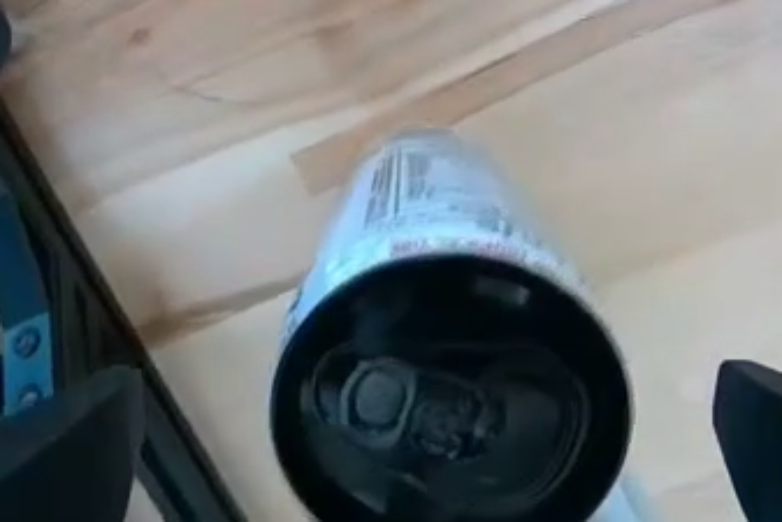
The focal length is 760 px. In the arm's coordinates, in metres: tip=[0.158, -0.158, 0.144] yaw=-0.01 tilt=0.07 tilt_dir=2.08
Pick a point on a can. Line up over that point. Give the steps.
Can: pixel (451, 407)
Spot straight below the gripper: (424, 383)
Offset right in the image ≈ 0.004 m
Offset up in the image ≈ -0.004 m
Image right, in the arm's axes = (cos(yaw), sin(yaw)) = (cos(-0.01), sin(-0.01)) = (1.000, -0.010)
Image up, in the arm's axes = (-sin(yaw), cos(yaw)) = (0.010, 1.000)
Move = offset right · image right + offset up · image up = 0.004 · (1.000, -0.010) + (-0.004) · (0.010, 1.000) = (0.004, -0.004) m
New position = tip + move = (0.158, -0.158) + (0.004, -0.004) = (0.162, -0.162) m
Distance to move = √(0.004² + (-0.004)²) = 0.006 m
Lined up already (within 0.02 m)? 0.006 < 0.02, so yes
